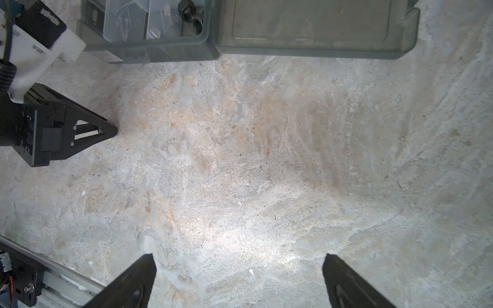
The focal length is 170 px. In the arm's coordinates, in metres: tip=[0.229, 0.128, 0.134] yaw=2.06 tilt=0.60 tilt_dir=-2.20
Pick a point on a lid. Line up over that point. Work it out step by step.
Lid: pixel (327, 28)
Going straight down, the gripper lands at: (265, 214)
Offset right in the image ≈ 0.075 m
Offset up in the image ≈ 0.203 m
Image right, in the arm's axes = (cos(yaw), sin(yaw)) = (cos(2.06), sin(2.06)) = (-0.470, 0.883)
Image up, in the arm's axes = (-sin(yaw), cos(yaw)) = (-0.883, -0.470)
Move = offset right × image right + offset up × image up = 0.075 × (-0.470, 0.883) + 0.203 × (-0.883, -0.470) = (-0.214, -0.029) m
Goal = tip + move = (0.229, 0.128) + (-0.214, -0.029) = (0.015, 0.099) m
Length of the move = √((-0.214)² + (-0.029)²) = 0.216 m
Lined up already (within 0.02 m)? 0.216 ≥ 0.02, so no
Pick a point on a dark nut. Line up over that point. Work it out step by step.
Dark nut: pixel (183, 11)
Going straight down, the gripper lands at: (265, 214)
Offset right in the image ≈ -0.098 m
Offset up in the image ≈ 0.248 m
Image right, in the arm's axes = (cos(yaw), sin(yaw)) = (cos(2.06), sin(2.06)) = (-0.470, 0.883)
Image up, in the arm's axes = (-sin(yaw), cos(yaw)) = (-0.883, -0.470)
Move = offset right × image right + offset up × image up = -0.098 × (-0.470, 0.883) + 0.248 × (-0.883, -0.470) = (-0.173, -0.203) m
Goal = tip + move = (0.229, 0.128) + (-0.173, -0.203) = (0.056, -0.075) m
Length of the move = √((-0.173)² + (-0.203)²) = 0.267 m
Lined up already (within 0.02 m)? 0.267 ≥ 0.02, so no
